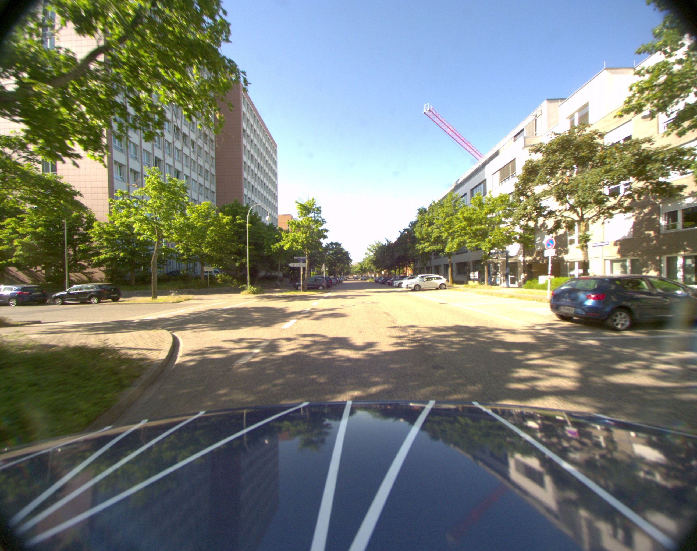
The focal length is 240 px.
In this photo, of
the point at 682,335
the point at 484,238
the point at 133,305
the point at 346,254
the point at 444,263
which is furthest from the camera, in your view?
the point at 346,254

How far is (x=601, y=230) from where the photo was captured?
57.1 feet

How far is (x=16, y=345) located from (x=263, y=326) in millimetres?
5094

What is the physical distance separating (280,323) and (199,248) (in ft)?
74.4

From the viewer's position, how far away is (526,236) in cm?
2063

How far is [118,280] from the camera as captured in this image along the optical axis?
2433 centimetres

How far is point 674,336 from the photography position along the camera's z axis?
6191mm

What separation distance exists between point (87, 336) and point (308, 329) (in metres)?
6.47

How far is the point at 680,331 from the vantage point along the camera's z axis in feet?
21.8

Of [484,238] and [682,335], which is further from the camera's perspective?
[484,238]

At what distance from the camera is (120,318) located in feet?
36.7

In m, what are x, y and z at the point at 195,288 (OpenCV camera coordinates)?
(-14.75, 0.98, 23.40)

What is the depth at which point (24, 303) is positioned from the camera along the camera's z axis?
1708cm

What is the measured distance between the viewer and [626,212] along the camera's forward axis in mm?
12938

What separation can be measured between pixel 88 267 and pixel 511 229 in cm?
3759

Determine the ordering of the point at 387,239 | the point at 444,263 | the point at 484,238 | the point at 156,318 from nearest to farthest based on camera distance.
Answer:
the point at 156,318 → the point at 484,238 → the point at 444,263 → the point at 387,239

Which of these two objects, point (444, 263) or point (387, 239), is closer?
point (444, 263)

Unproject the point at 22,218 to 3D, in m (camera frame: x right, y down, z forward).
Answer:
(-30.36, -5.50, 22.69)

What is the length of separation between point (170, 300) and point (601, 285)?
22.1 m

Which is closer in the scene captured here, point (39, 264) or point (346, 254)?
point (39, 264)

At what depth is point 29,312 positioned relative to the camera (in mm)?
14564

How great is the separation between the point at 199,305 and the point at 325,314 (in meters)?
10.1

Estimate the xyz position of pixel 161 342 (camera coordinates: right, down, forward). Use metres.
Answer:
(-4.86, 1.66, 6.32)
